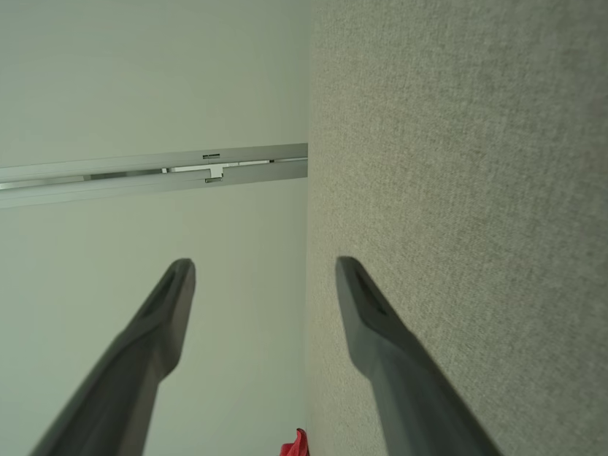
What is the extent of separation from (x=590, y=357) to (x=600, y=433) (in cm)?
2.3

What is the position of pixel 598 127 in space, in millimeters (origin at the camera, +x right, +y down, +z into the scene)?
(80, -27, 108)

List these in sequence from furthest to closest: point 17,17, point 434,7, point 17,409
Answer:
1. point 17,409
2. point 17,17
3. point 434,7

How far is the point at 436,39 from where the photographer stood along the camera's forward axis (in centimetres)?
16.4

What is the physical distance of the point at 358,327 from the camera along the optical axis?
0.09 m

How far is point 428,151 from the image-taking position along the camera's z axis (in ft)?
0.58

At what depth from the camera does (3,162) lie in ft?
1.65

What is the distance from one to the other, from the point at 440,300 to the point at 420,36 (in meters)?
0.12

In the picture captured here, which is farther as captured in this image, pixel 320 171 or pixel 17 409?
pixel 17 409

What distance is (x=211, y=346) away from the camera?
77.3 centimetres

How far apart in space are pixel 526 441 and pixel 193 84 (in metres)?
0.55

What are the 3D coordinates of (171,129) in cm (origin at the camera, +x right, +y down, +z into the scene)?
(-20.9, -15.7, 55.1)

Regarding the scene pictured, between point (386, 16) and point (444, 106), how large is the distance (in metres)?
0.07

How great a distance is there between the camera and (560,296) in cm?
12.4

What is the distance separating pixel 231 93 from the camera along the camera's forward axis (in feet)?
1.87

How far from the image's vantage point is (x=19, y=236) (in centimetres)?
54.5

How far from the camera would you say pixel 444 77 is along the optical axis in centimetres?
16.1

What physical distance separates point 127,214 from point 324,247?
425 millimetres

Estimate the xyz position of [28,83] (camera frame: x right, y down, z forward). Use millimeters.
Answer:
(-392, -209, 464)

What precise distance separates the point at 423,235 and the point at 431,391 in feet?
0.41

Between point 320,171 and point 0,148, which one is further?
point 0,148

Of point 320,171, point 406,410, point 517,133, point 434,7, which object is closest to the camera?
point 406,410
